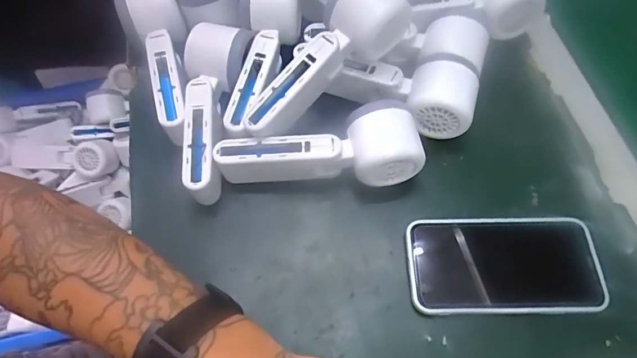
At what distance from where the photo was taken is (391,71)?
0.37m

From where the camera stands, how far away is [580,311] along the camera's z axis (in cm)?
31.5

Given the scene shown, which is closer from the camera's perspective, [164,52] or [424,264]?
[424,264]

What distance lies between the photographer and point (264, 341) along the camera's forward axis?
0.842 ft

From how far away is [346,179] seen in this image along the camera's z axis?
365 millimetres

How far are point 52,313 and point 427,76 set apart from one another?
32.3 centimetres

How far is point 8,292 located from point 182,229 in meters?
0.12

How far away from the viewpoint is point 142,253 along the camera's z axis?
0.28 meters

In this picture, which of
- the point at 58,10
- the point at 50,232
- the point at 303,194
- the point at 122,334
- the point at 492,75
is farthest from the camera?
the point at 58,10

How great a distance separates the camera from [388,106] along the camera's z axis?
0.34 m

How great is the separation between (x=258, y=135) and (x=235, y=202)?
0.208 feet

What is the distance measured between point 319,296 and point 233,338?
95mm

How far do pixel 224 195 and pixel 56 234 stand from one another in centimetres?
12.9

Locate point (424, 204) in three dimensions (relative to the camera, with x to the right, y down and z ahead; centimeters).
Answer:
(9.1, 2.2, 36.5)

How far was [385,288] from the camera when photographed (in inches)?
12.96

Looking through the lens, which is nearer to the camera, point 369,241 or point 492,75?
point 369,241

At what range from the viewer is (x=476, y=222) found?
1.128 feet

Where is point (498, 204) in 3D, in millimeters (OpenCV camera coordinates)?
(154, 22, 363)

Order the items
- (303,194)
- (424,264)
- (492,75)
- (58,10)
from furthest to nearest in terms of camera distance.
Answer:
(58,10) → (492,75) → (303,194) → (424,264)

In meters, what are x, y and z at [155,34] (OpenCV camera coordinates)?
(-0.147, -0.130, 0.381)

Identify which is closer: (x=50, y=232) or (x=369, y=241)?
(x=50, y=232)

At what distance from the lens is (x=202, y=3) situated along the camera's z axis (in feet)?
1.25

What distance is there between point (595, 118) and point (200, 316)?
0.38 meters
